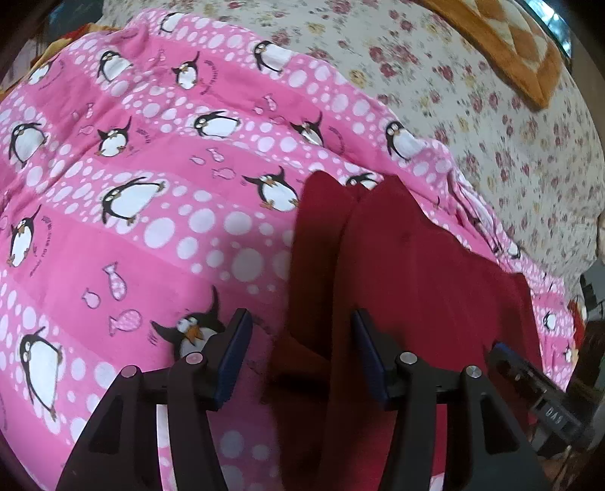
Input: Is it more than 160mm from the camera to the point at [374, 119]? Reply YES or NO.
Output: YES
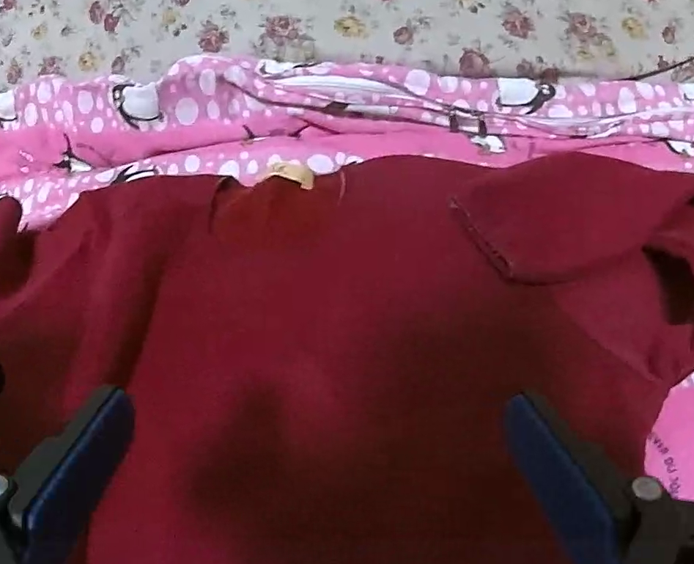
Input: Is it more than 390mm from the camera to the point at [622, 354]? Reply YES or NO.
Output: NO
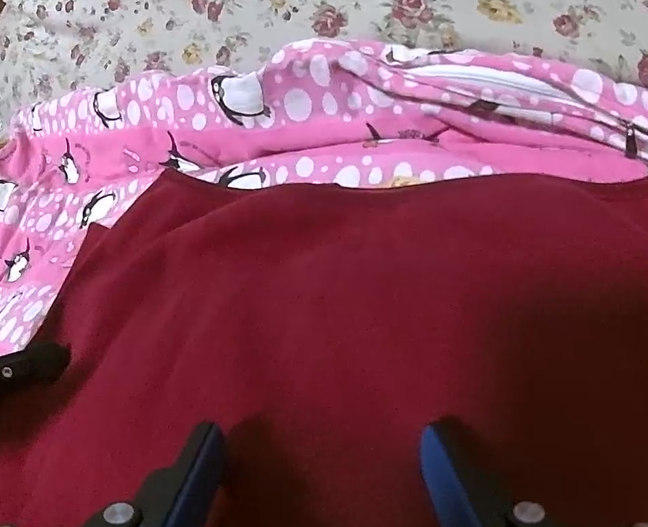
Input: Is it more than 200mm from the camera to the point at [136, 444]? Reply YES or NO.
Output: NO
